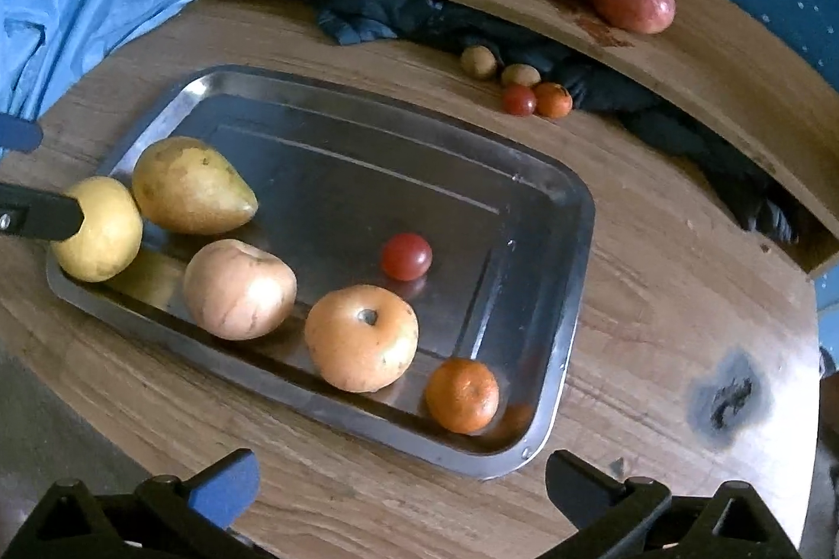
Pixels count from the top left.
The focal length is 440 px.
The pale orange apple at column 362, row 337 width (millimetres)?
48 mm.
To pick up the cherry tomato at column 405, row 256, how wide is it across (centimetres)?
2.5 cm.
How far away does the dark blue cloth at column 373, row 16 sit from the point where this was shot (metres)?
0.289 m.
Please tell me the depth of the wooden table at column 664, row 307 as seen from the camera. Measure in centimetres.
24.6 cm.
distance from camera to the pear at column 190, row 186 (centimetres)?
19.3 cm.
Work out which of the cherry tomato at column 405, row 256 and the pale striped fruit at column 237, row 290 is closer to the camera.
The pale striped fruit.
